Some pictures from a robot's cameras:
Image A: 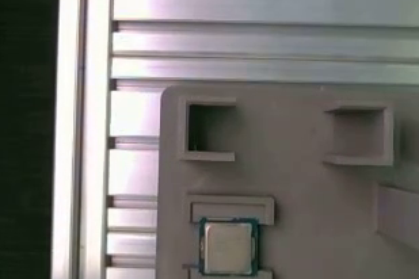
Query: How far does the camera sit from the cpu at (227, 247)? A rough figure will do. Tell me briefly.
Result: Around 0.34 meters.
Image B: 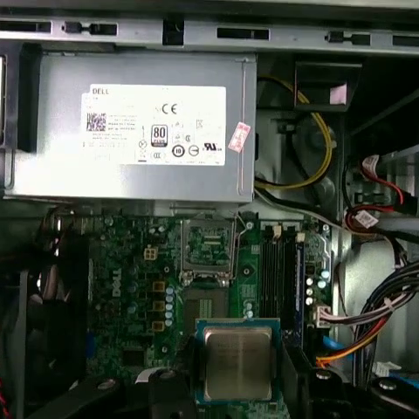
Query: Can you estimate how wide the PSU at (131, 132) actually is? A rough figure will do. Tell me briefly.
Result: Probably around 0.08 meters.
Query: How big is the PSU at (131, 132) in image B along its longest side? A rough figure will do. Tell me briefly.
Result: around 0.11 meters
